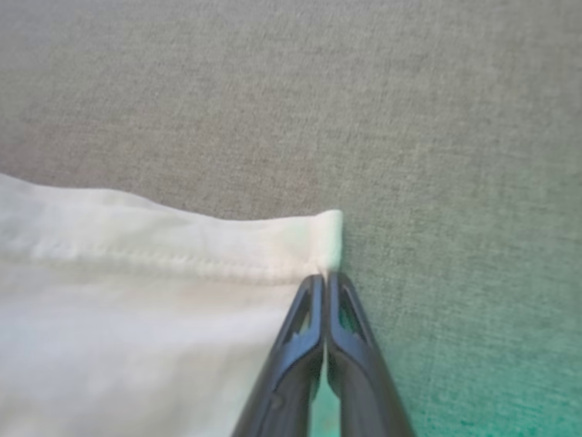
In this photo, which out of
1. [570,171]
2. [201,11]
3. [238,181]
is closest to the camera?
[570,171]

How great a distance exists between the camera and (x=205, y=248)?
11.7 centimetres

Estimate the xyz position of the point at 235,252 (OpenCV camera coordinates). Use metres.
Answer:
(-0.016, 0.010, 0.114)

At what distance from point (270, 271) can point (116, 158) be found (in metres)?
0.08

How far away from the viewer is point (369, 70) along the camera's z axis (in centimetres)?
13.7

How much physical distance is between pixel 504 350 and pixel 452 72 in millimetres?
90

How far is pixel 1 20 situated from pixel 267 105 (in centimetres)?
21.0

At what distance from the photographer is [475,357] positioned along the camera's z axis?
0.281 feet

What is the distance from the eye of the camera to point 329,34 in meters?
0.15

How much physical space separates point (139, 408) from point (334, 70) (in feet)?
0.41

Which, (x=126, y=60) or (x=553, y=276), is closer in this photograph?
(x=553, y=276)

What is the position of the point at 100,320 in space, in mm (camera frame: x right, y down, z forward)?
(-57, 30, 115)

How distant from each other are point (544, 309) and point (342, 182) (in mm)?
65

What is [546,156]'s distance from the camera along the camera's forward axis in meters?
0.10

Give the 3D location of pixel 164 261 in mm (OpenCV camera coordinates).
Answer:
(-38, 13, 118)

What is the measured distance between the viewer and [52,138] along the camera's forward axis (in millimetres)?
169

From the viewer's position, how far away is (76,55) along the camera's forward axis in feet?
0.64

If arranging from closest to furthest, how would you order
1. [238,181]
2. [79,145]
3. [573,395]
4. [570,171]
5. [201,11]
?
[573,395], [570,171], [238,181], [79,145], [201,11]

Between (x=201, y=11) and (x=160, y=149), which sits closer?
(x=160, y=149)

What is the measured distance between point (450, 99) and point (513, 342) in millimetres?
77

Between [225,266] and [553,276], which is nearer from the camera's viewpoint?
[553,276]

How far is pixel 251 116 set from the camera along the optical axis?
0.14m

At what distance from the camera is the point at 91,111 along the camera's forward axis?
17.0 cm
